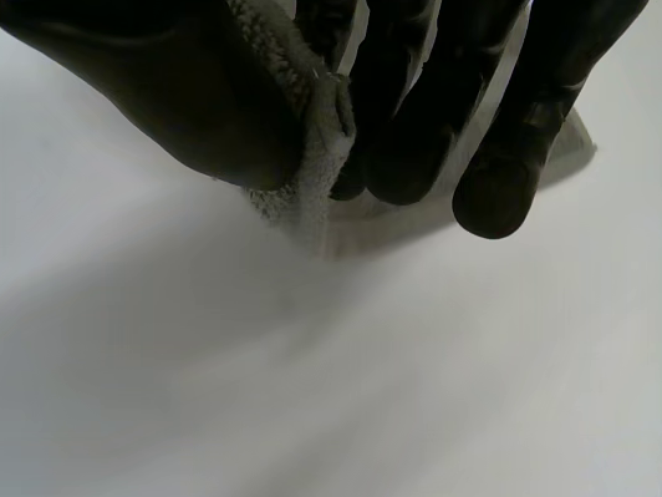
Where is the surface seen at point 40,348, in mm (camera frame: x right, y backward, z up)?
(-117, -197, -40)

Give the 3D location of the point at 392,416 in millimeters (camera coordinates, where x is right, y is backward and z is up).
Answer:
(33, -267, -91)

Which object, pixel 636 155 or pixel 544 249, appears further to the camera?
pixel 636 155

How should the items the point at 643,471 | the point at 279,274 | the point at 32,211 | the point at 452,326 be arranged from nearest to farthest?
the point at 32,211
the point at 279,274
the point at 452,326
the point at 643,471

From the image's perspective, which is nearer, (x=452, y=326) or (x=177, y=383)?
(x=177, y=383)

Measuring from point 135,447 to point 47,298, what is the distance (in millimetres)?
72

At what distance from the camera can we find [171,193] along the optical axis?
0.226 m

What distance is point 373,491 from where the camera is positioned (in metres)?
0.256

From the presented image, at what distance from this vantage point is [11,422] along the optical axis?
191mm

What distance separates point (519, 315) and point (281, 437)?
0.578 feet

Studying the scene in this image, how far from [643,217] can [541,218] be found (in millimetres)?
127

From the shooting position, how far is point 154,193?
0.730ft

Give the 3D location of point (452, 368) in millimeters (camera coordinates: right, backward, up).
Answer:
(72, -290, -70)

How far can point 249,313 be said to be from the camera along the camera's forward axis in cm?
23.7

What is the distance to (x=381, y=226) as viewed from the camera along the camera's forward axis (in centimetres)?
28.0

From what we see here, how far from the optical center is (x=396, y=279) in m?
0.280

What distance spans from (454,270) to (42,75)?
238 millimetres

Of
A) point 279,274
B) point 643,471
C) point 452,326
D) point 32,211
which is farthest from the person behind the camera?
point 643,471

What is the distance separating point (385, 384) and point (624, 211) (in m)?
0.267

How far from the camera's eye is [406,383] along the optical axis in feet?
0.898

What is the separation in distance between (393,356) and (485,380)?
0.229ft

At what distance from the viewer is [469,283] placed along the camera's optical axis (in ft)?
1.004

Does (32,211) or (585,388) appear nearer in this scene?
(32,211)
